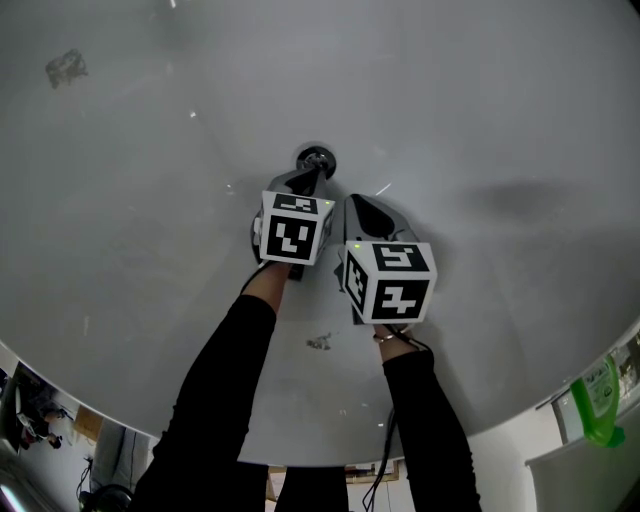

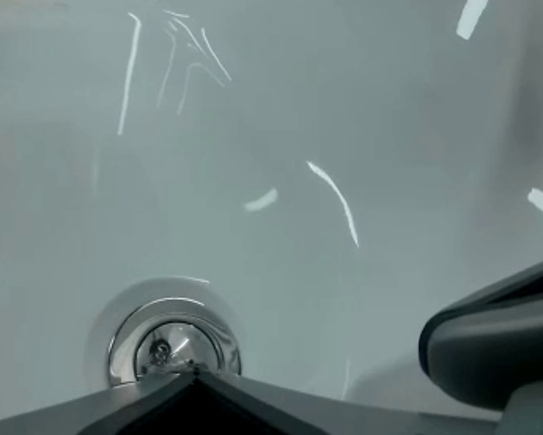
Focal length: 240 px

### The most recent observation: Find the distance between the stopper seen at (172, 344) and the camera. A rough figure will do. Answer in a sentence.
The camera's distance to the stopper seen at (172, 344) comes out to 11 centimeters.

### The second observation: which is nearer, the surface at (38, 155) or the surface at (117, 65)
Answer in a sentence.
Out of the surface at (38, 155) and the surface at (117, 65), closest to the camera is the surface at (38, 155).

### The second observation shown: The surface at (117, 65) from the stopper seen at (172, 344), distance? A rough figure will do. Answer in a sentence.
The surface at (117, 65) and the stopper seen at (172, 344) sit about 24 centimeters from each other.

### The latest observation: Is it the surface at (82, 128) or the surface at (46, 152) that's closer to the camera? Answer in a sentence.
When the surface at (82, 128) and the surface at (46, 152) are compared by distance to the camera, the closer is the surface at (46, 152).

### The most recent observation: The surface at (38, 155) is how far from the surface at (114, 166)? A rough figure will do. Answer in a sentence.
distance from the surface at (114, 166) to the surface at (38, 155) is roughly 5 centimeters

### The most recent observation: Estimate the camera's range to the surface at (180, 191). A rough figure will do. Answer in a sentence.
The surface at (180, 191) has a depth from the camera of 15 centimeters.

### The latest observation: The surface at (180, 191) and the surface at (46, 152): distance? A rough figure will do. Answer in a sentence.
The 3D distance between the surface at (180, 191) and the surface at (46, 152) comes to 9 centimeters.

